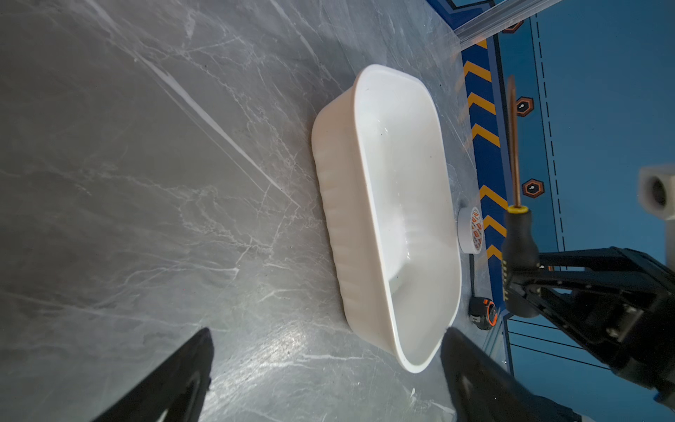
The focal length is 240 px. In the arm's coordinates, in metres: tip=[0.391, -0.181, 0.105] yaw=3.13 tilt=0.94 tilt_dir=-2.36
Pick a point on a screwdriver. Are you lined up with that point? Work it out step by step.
Screwdriver: pixel (519, 249)
Going straight down, the gripper lands at: (233, 303)
Error right in the picture: about 0.192 m
Error up in the picture: about 0.032 m
Picture right, in the arm's axes = (cos(yaw), sin(yaw)) = (cos(3.13), sin(3.13)) = (-1.000, 0.012)
Picture up, in the arm's axes = (-sin(yaw), cos(yaw)) = (-0.012, -1.000)
Move = error right * picture right + error up * picture up = 0.192 * (-1.000, 0.012) + 0.032 * (-0.012, -1.000) = (-0.192, -0.030) m
New position = tip + move = (0.391, -0.181) + (-0.192, -0.030) = (0.199, -0.211) m
Distance to move = sqrt((-0.192)^2 + (-0.030)^2) = 0.194 m
Lined up (within 0.02 m)? 0.194 >= 0.02, so no
